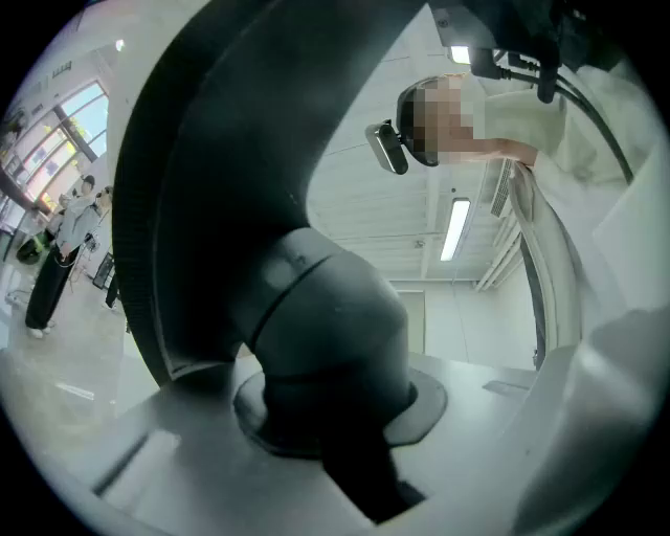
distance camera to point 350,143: 140cm.
